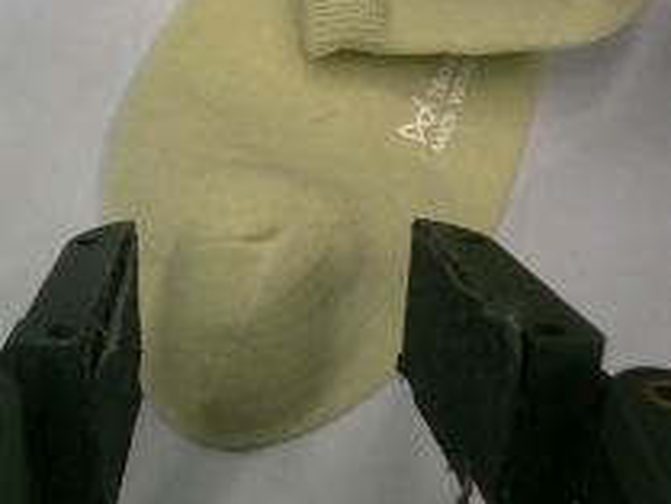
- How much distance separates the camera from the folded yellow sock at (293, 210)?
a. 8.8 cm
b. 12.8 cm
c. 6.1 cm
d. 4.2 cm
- b.
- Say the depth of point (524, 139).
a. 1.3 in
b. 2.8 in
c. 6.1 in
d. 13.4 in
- c.
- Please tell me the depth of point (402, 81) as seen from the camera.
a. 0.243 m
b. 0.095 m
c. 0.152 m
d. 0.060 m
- c.
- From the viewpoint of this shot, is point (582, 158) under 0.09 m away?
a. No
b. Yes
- a.
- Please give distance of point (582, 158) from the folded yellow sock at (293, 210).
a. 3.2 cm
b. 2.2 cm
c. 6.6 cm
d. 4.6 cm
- c.
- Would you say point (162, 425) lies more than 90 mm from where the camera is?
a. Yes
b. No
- a.
